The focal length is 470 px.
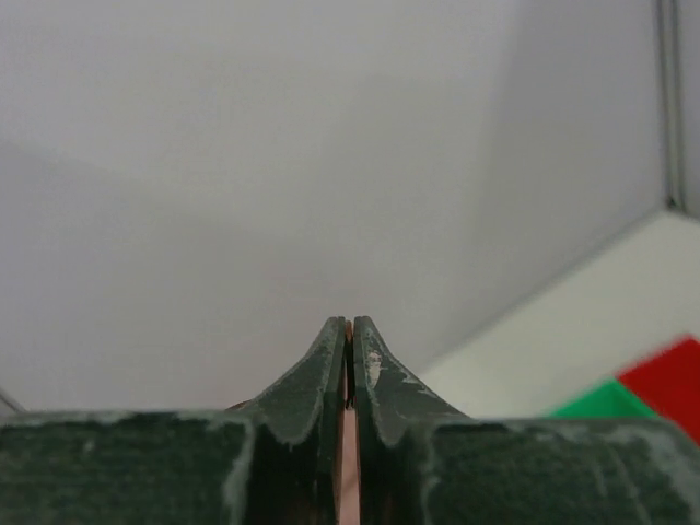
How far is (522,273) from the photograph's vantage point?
0.91m

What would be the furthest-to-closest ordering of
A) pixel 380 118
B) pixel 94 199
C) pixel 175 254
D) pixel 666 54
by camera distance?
1. pixel 666 54
2. pixel 380 118
3. pixel 175 254
4. pixel 94 199

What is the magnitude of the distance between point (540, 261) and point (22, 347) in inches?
34.09

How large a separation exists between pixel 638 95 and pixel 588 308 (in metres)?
0.41

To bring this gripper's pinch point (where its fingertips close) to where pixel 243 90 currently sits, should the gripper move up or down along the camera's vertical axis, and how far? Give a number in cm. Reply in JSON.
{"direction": "up", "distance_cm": 24.4}

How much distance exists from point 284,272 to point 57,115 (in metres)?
0.35

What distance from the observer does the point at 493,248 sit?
86.2cm

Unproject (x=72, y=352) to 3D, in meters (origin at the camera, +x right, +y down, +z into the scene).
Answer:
(-0.382, 0.124, 0.650)

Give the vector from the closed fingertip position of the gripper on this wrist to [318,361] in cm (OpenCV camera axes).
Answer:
(-0.7, 0.2, -4.7)

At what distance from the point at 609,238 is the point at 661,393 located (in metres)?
0.41

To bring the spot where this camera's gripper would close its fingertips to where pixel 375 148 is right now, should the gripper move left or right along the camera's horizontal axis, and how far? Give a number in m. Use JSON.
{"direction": "right", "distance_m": 0.039}

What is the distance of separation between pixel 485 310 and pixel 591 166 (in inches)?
13.19

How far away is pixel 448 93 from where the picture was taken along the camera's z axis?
0.72 m

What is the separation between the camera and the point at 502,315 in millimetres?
902

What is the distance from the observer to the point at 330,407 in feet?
0.26

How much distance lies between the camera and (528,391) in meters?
0.74

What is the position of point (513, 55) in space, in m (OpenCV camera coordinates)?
(0.258, -0.328, 0.741)

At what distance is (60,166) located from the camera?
0.57 m

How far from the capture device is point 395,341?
85.2 cm

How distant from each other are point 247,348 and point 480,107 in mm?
534

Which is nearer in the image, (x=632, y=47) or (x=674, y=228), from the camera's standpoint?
(x=632, y=47)

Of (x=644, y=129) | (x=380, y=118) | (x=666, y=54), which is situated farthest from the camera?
(x=644, y=129)

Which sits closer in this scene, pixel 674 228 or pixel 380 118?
pixel 380 118

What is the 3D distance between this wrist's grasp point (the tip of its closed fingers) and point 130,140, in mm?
546

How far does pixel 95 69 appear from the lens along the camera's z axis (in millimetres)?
552

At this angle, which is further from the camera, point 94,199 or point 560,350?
point 560,350

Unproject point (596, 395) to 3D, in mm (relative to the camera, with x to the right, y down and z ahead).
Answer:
(321, 173, 606)
